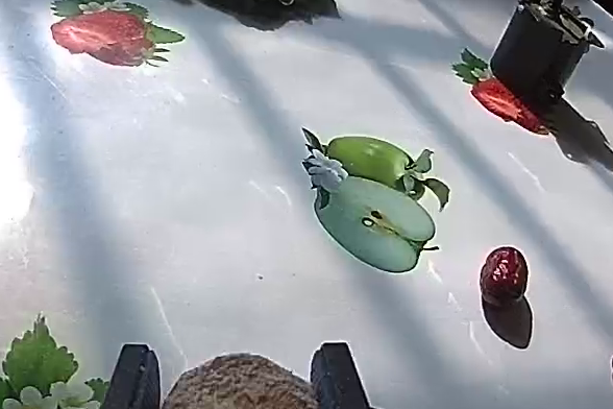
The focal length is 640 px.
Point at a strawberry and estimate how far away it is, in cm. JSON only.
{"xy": [107, 34], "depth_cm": 34.2}
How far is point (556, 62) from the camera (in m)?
0.387
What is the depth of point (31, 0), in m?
0.353
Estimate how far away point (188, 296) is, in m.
0.228
